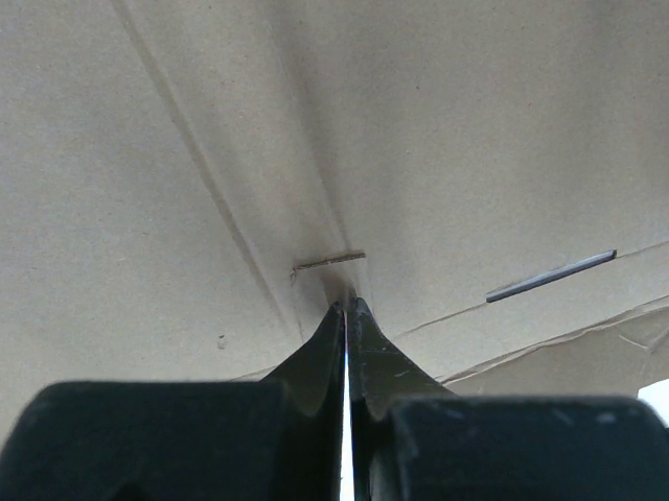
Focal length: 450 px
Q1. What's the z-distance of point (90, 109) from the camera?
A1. approx. 10.8 centimetres

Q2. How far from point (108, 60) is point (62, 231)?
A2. approx. 4.9 centimetres

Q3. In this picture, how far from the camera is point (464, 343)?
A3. approx. 17.1 centimetres

